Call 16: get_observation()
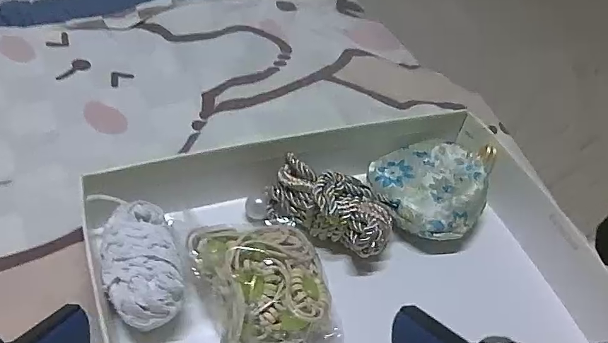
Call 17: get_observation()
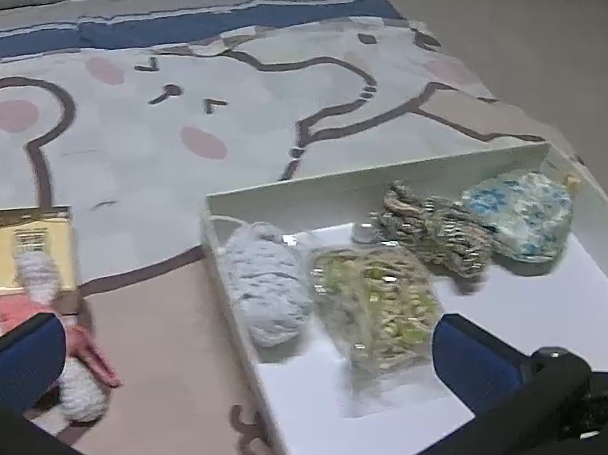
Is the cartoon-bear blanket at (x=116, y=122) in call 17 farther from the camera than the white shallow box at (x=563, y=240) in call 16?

Yes

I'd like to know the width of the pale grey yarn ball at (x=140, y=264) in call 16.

48 mm

